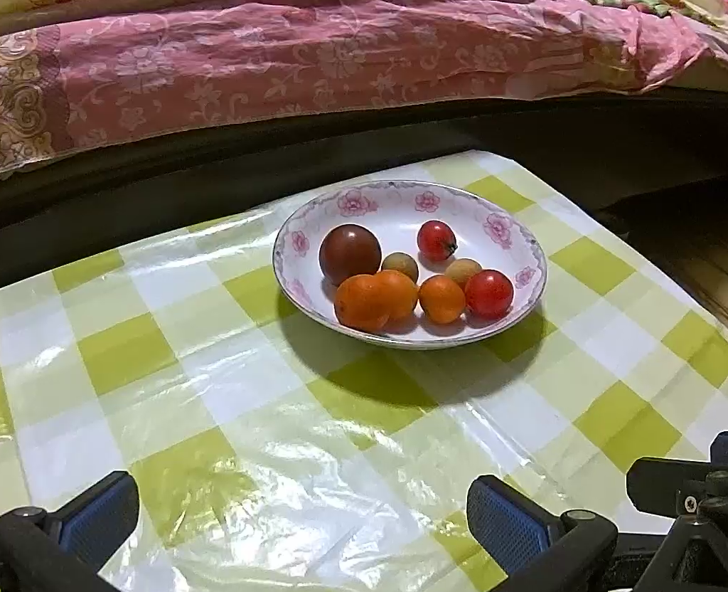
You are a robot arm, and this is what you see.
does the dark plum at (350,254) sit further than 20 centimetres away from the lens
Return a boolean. True
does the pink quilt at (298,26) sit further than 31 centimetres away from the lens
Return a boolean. True
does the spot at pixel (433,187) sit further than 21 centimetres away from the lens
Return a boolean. True
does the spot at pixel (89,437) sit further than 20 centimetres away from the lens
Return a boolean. True
